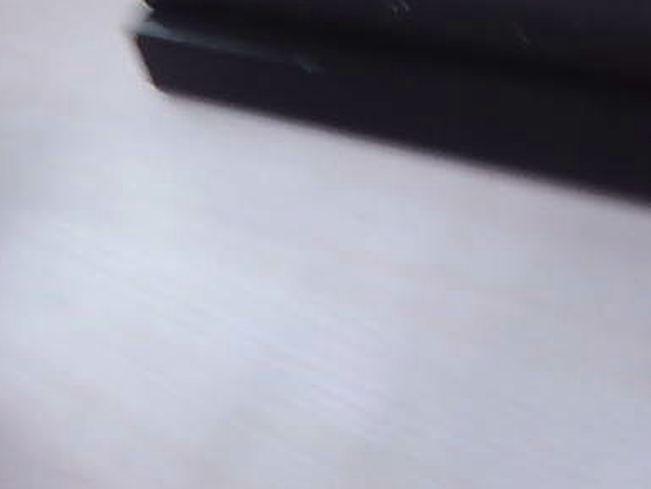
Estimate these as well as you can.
Need depth of the point at (579,326) from the camera.
(a) 188mm
(b) 342mm
(c) 622mm
a
Give me the range from the camera to the point at (355,46).
(a) 119mm
(b) 64mm
(c) 223mm
c
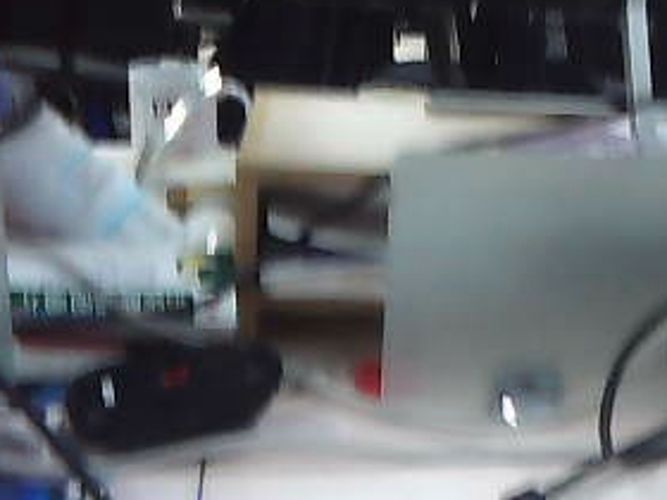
Need depth of the point at (453,470) from the camera.
(a) 581mm
(b) 1717mm
(c) 1196mm
(d) 834mm
a
Give me the range from the camera to the point at (408,494).
(a) 279mm
(b) 560mm
b
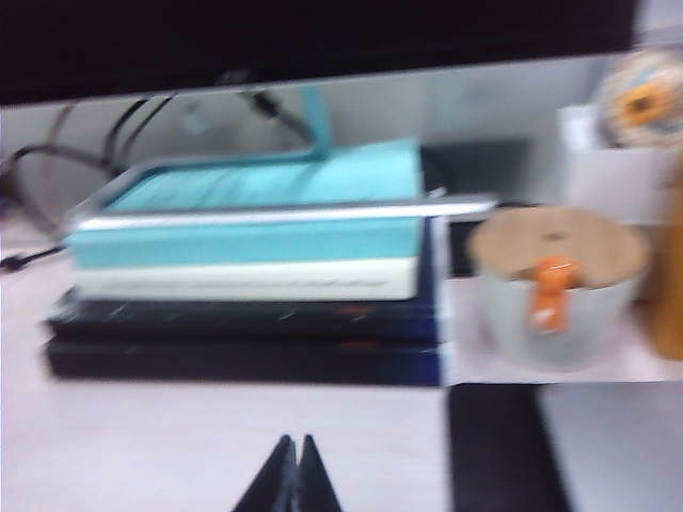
Need depth of the point at (470,261) from the camera.
(a) 447mm
(b) 899mm
a
Give me the range from the camera to the point at (631,51).
(a) 317mm
(b) 217mm
a
